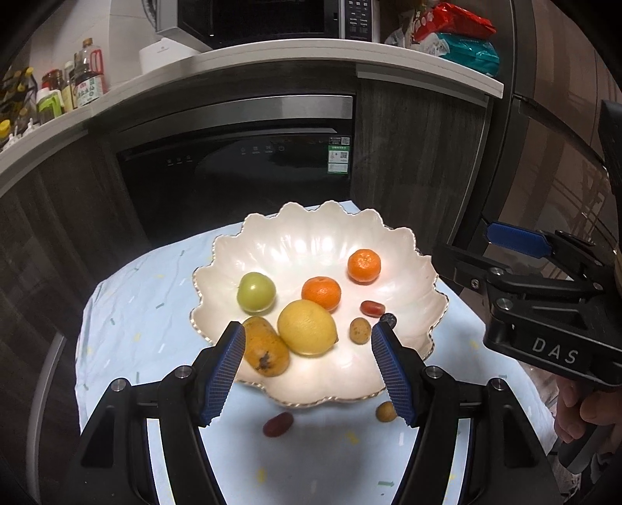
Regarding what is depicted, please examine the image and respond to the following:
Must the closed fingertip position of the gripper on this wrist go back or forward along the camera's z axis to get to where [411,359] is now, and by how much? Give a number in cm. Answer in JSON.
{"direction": "back", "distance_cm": 4.8}

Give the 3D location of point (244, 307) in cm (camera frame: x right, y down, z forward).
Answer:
(-7.4, 5.1, 26.7)

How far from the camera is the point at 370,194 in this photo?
0.528 m

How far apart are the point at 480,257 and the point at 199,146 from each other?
53.7cm

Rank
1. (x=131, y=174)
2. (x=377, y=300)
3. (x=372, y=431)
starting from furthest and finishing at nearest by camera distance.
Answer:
(x=131, y=174) > (x=377, y=300) > (x=372, y=431)

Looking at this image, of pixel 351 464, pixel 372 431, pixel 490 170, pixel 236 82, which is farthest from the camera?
pixel 490 170

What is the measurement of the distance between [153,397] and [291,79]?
0.490 m

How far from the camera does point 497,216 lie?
1.385ft

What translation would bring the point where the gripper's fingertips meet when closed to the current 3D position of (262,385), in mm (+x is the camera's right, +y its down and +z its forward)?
(-38, 68, 50)

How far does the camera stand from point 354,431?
7.45 inches

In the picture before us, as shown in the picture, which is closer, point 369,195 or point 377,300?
point 377,300

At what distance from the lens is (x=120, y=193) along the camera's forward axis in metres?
0.492

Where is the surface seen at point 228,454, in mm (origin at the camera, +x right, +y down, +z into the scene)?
(-78, 187, 169)

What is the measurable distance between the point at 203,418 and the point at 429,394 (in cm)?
7.6

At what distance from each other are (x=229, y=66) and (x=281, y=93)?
0.118 metres

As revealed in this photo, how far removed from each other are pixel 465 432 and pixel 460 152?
54.6 cm

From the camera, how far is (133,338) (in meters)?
0.253

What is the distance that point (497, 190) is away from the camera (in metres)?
0.408

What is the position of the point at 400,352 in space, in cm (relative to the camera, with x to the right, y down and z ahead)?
(3.8, 3.6, 8.8)

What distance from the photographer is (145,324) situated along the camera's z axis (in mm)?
272

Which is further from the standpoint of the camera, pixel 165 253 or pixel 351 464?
pixel 165 253

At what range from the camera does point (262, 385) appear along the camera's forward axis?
0.590 feet

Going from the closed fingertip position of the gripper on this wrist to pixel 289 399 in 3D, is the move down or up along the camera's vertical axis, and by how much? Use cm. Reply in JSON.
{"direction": "down", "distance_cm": 7.1}

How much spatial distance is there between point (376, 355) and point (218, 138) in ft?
1.647

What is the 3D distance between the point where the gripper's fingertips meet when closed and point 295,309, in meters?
0.101

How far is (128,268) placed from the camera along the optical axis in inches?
13.76

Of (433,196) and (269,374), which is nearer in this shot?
(269,374)
